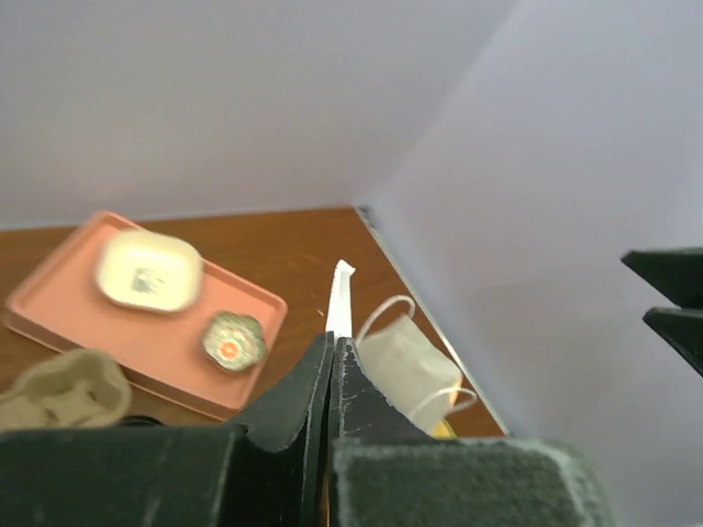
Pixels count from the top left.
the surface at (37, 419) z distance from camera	46.6 centimetres
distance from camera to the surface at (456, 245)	100.1 centimetres
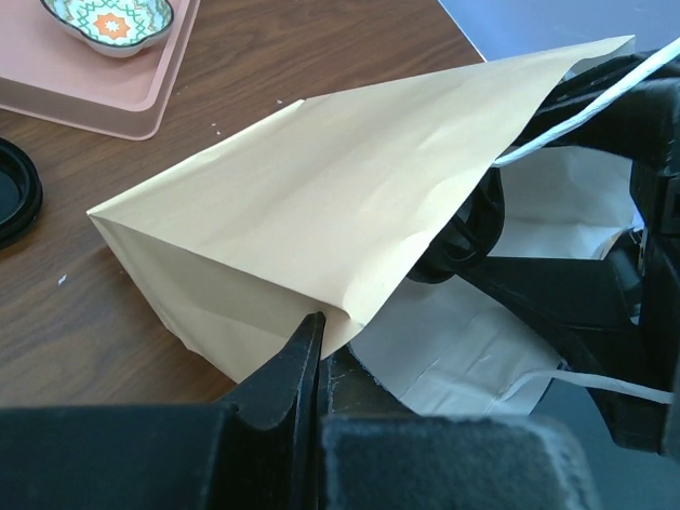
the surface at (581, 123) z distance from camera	13.2 centimetres
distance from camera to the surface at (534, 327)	18.5 centimetres
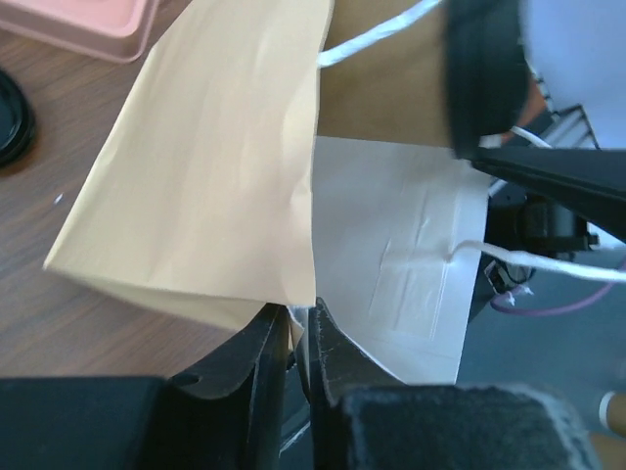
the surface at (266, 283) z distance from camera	11.1 centimetres
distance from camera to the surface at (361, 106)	14.4 centimetres
